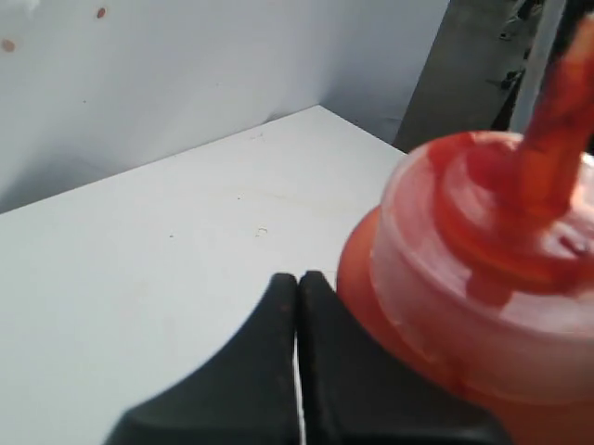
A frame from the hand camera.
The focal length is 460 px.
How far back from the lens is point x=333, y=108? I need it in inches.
About 25.5 inches.
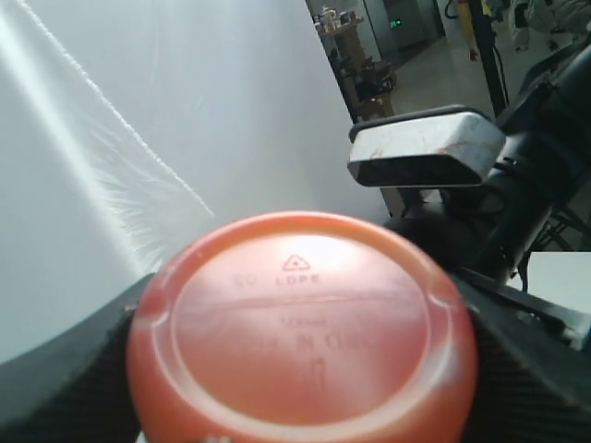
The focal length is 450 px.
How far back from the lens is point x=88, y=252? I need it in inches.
About 21.0 inches.
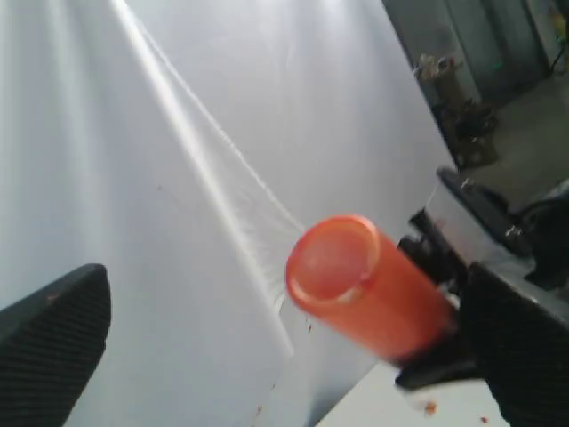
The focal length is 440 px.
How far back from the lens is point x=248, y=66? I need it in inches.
About 27.6 inches.
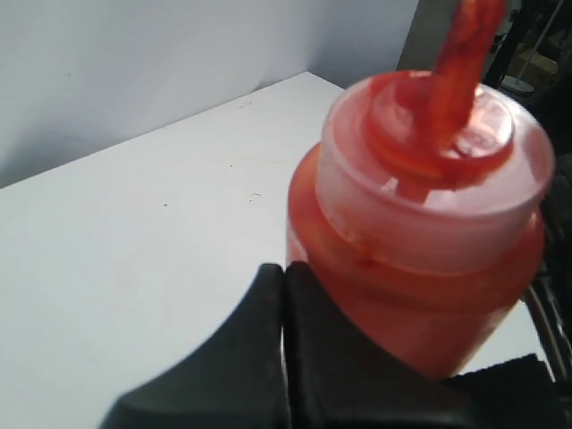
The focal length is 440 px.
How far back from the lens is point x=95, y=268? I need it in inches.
About 11.3 inches.
